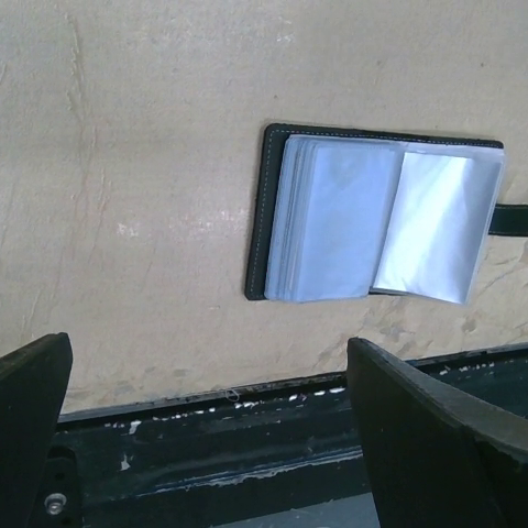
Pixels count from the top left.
Looking at this frame, how far are the fingertips from the black card holder at [527, 219]?
28.0 cm
